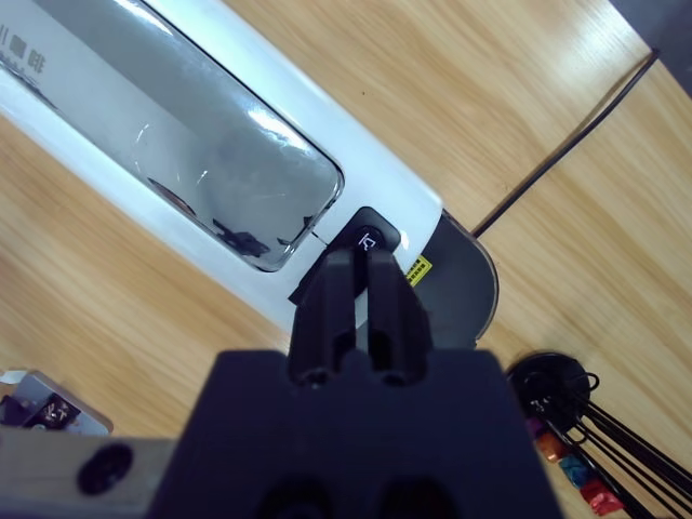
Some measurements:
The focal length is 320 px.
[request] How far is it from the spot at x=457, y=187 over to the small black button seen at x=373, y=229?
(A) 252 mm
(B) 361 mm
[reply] A
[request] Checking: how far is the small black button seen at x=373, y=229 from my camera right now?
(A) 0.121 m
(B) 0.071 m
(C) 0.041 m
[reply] A
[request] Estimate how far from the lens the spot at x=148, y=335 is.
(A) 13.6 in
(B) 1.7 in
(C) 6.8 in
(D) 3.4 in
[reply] A
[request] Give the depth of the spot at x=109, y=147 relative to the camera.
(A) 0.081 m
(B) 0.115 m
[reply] B
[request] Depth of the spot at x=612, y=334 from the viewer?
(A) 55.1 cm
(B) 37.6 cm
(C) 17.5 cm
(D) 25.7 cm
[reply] B
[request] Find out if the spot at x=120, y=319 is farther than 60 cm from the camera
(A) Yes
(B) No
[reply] B
